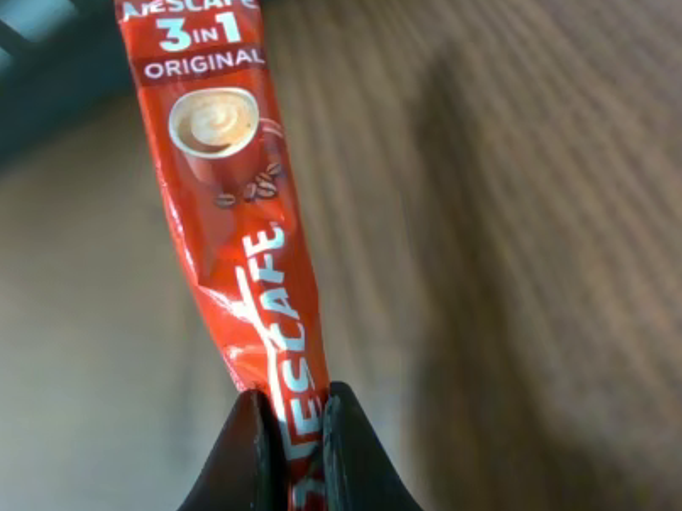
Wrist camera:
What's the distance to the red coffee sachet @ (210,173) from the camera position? Around 9.6 centimeters
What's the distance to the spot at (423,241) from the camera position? Around 14.4 centimeters
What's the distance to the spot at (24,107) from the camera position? Around 22.7 centimeters
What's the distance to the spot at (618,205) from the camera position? Around 12.7 centimeters
